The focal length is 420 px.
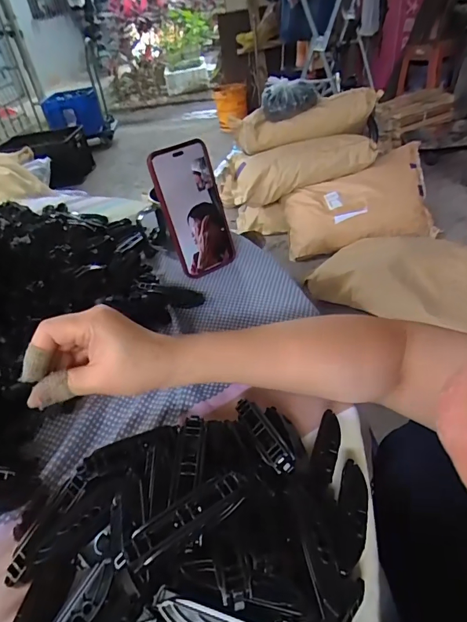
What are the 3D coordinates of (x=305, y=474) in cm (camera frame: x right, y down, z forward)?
(5.2, 11.8, 30.0)

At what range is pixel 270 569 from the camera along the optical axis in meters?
0.243

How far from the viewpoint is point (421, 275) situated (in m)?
1.600

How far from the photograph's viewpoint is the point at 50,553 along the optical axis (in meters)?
0.263

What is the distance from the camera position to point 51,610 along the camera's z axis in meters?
0.267

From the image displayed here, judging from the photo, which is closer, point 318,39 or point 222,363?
point 222,363

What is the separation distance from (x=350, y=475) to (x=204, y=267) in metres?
0.323

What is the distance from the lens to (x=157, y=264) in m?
0.585

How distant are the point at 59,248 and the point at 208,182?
196 mm

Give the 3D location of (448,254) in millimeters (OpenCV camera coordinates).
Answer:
(873, -230, 1691)

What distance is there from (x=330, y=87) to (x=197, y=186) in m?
2.423

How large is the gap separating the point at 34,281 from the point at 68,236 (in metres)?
0.094

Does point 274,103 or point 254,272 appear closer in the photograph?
point 254,272

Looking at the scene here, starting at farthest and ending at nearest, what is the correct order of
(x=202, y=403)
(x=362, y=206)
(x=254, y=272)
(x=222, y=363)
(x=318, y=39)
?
(x=318, y=39) > (x=362, y=206) > (x=254, y=272) > (x=202, y=403) > (x=222, y=363)

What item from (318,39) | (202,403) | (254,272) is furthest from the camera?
(318,39)

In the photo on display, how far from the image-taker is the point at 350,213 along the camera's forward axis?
1.962 m

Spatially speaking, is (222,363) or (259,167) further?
(259,167)

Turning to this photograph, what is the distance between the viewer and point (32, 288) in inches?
17.57

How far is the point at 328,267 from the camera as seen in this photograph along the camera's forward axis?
1.671m

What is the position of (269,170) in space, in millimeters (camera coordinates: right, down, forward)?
(172, -668, 1975)

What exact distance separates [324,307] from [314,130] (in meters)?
0.987

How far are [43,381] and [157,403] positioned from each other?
110 millimetres

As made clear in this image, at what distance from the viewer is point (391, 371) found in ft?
1.150
